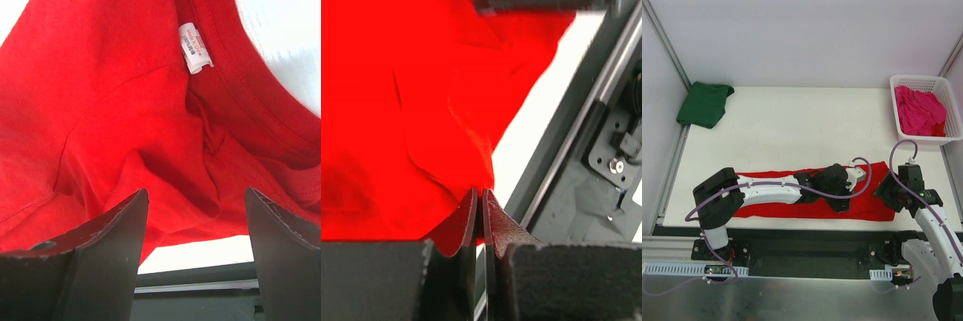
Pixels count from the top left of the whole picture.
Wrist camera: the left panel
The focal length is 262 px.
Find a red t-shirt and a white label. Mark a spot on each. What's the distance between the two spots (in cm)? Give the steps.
Red t-shirt: at (117, 120), depth ≈ 19.3 cm
White label: at (196, 47), depth ≈ 14.3 cm
Difference across the image ≈ 6.7 cm
Depth difference = 19.3 - 14.3 = 5.0 cm
Straight-line distance = sqrt(difference across the image^2 + depth difference^2) = sqrt(6.7^2 + 5.0^2) = 8.4 cm
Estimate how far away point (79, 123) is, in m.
0.209
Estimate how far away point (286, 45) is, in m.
0.143
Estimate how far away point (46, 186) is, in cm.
26.7
